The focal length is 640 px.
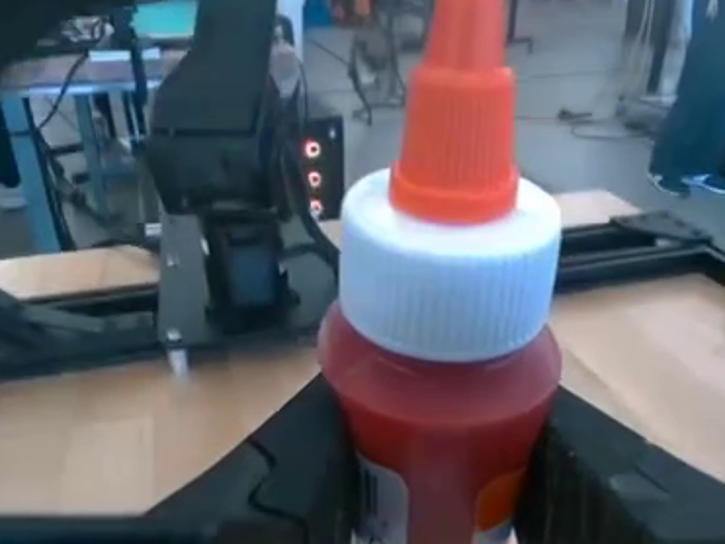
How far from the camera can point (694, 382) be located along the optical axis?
0.39m

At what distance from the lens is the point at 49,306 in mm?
443

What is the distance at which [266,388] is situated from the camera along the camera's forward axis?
0.39 meters

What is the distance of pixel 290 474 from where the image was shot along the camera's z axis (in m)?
0.07

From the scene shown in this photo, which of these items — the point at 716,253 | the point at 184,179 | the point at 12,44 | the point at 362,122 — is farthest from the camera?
the point at 362,122

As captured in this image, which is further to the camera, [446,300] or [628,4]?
[628,4]

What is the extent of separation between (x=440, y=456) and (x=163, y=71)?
154.6 cm

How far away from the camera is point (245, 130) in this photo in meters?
0.36

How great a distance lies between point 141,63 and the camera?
1443mm

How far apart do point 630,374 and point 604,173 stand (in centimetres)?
320.0

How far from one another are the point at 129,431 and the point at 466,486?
0.32 m

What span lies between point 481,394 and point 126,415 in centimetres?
34.0

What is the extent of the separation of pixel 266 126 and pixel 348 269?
308mm

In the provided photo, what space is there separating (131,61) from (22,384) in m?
1.23

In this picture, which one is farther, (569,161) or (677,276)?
(569,161)

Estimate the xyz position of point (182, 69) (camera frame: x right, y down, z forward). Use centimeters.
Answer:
(-10.3, -11.6, 36.7)

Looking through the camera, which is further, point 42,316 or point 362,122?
point 362,122

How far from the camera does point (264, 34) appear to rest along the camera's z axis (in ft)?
1.19

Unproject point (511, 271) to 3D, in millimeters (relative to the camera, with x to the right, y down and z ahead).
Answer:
(17, 0, 71)

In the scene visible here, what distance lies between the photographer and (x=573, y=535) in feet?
0.23

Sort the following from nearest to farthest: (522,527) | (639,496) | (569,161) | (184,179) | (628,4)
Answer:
(639,496) → (522,527) → (184,179) → (569,161) → (628,4)

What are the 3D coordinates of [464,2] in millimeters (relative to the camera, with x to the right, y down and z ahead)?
(11, -28, 66)

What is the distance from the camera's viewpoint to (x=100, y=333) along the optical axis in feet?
1.34
